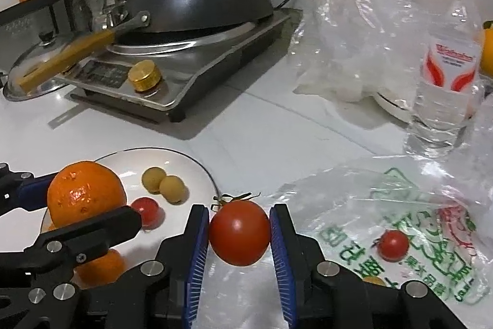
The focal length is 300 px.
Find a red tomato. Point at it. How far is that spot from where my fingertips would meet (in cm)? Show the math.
Where the fingertips would meet: at (240, 216), depth: about 12.9 cm
Red tomato: at (238, 233), depth: about 10.9 cm
Forward = object depth - fingertip depth = 10.9 - 12.9 = -2.0 cm
Right of the fingertips: about -0.1 cm
Down from the fingertips: about 0.1 cm
Total distance = sqrt(forward^2 + right^2 + down^2) = sqrt((-2.0)^2 + (-0.1)^2 + 0.1^2) = 2.0 cm
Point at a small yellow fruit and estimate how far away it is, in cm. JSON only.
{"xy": [153, 177], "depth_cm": 28.3}
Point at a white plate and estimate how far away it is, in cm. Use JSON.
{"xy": [129, 164], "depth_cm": 31.1}
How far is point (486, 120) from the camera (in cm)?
19.6
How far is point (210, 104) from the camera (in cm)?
44.5
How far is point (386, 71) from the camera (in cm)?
31.9
